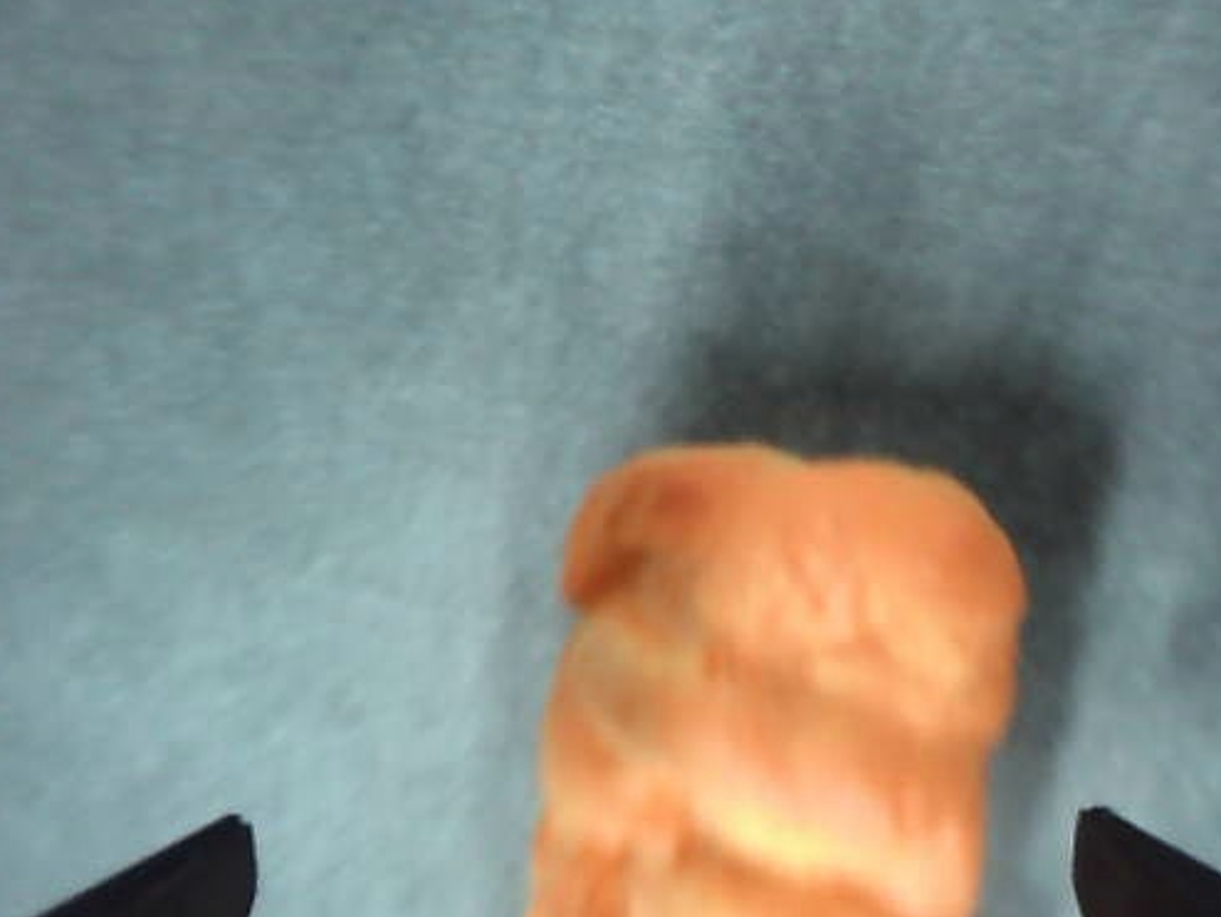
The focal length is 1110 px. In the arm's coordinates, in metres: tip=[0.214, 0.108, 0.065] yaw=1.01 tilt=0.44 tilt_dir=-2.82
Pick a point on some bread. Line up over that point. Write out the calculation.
Bread: at (782, 695)
Spot straight below the gripper: (671, 847)
Error right in the image ≈ 0.012 m
Error up in the image ≈ 0.018 m
Image right, in the arm's axes = (cos(yaw), sin(yaw)) = (cos(1.01), sin(1.01)) = (0.532, 0.847)
Image up, in the arm's axes = (-sin(yaw), cos(yaw)) = (-0.847, 0.532)
Move = error right × image right + error up × image up = 0.012 × (0.532, 0.847) + 0.018 × (-0.847, 0.532) = (-0.009, 0.020) m
New position = tip + move = (0.214, 0.108) + (-0.009, 0.020) = (0.205, 0.128) m
Length of the move = √((-0.009)² + 0.020²) = 0.022 m
Lined up to begin with (within 0.02 m)? 0.022 ≥ 0.02, so no
